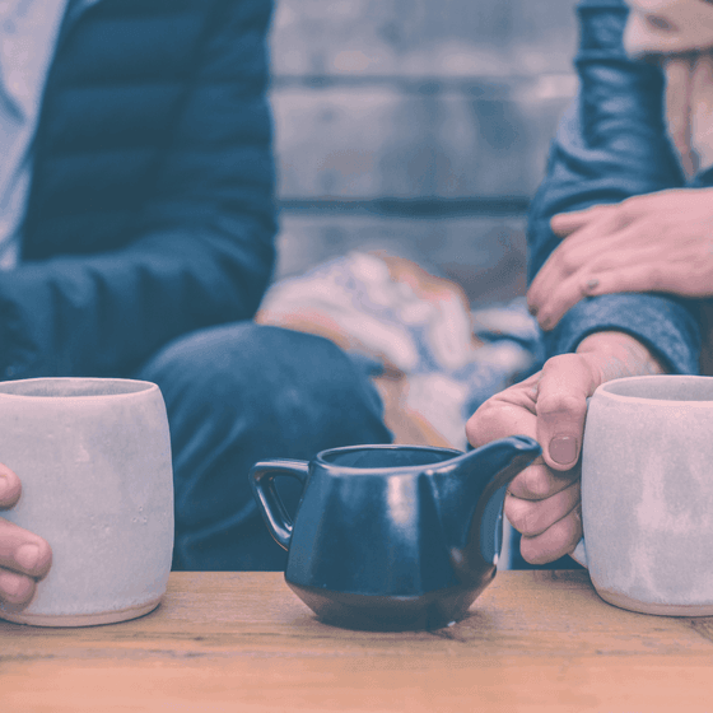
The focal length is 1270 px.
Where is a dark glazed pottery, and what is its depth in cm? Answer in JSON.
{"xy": [392, 530], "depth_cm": 58.5}
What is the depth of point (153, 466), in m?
0.624
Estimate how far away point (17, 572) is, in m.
0.609
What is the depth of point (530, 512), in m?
0.666
